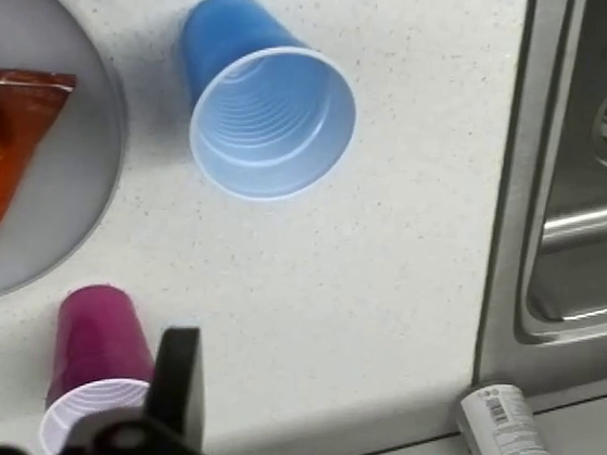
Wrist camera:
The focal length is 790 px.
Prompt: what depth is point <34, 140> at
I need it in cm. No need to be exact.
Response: Roughly 48 cm from the viewpoint.

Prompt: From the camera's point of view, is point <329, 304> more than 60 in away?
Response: no

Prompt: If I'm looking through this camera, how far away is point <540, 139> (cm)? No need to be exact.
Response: The camera is 63 cm from point <540, 139>.

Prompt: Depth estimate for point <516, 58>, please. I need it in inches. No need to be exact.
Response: Close to 23 in.

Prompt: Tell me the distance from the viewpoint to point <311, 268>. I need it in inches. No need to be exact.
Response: 25 in or so.

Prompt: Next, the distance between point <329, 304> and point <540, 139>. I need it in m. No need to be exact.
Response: roughly 0.21 m

